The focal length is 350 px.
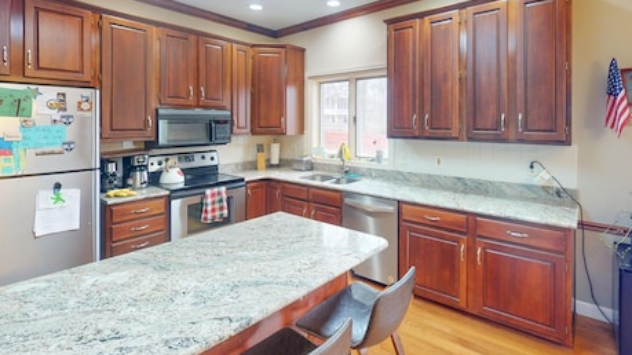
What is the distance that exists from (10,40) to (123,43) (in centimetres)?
74

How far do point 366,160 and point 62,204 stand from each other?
269 cm

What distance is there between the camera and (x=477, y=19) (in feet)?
8.33

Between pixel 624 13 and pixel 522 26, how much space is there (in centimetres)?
68

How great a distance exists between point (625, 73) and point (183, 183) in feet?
12.6

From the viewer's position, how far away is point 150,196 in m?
3.21

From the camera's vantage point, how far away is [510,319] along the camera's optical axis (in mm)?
2352

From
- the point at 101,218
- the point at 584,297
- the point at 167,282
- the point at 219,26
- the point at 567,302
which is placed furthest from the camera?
the point at 219,26

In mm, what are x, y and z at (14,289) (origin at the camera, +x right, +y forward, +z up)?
(-1016, 1381, -379)

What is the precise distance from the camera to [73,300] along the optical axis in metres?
1.27

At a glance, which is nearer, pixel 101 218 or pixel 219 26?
pixel 101 218

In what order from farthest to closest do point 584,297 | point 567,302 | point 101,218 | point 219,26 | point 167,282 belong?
point 219,26
point 101,218
point 584,297
point 567,302
point 167,282

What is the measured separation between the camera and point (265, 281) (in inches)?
53.0

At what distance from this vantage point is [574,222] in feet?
6.81

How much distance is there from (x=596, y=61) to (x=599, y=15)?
330 millimetres

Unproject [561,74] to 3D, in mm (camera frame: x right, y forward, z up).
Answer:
(1701, 2156, 710)

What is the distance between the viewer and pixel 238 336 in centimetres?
138

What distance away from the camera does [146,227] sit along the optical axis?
3.22 metres

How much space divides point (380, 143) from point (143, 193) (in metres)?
2.33

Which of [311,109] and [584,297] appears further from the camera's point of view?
[311,109]

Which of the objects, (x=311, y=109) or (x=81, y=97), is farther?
(x=311, y=109)

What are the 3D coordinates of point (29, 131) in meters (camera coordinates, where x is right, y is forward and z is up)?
(-1.88, 2.61, 0.32)

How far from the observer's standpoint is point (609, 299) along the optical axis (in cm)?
236
